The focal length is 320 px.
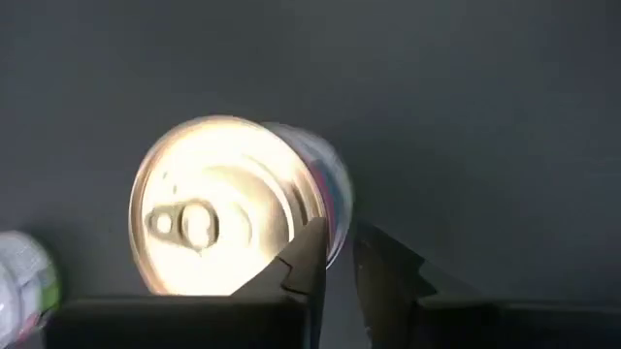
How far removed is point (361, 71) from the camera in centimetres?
17.5

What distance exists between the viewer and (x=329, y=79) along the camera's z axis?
18.0 centimetres

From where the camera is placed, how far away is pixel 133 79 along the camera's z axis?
21.6 centimetres

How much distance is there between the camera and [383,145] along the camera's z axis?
0.176m

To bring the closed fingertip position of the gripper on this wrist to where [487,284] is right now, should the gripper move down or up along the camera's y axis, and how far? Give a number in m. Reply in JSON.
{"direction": "down", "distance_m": 0.040}

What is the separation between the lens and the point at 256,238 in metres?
0.117

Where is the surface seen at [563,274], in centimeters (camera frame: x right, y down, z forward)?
(12.7, 5.0, 15.8)

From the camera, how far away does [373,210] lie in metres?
0.181

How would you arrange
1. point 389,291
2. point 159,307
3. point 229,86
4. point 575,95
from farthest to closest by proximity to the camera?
point 229,86, point 575,95, point 389,291, point 159,307

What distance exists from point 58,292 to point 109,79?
17.1cm

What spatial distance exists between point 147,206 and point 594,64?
0.210 m

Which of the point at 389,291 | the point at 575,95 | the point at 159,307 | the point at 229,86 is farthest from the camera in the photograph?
the point at 229,86

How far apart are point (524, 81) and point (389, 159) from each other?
75mm

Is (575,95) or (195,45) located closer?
(575,95)

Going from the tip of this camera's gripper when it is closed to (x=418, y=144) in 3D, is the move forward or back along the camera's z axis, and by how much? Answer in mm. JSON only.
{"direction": "forward", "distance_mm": 62}

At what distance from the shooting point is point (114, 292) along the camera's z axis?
0.788ft

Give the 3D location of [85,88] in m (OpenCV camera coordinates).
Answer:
(-0.165, -0.064, 0.227)

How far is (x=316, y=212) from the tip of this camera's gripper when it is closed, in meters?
0.013

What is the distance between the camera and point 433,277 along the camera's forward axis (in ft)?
0.214

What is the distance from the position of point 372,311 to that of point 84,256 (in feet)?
0.832

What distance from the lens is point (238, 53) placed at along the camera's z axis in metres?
0.193

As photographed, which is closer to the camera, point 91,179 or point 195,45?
point 195,45

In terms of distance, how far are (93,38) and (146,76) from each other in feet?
0.170

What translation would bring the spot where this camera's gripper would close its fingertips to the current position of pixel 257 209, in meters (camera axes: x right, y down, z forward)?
(-0.031, -0.006, 0.007)

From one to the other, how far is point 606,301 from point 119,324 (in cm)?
21.0

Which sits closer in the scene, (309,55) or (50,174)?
(309,55)

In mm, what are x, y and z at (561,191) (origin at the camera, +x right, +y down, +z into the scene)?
(123, 8, 155)
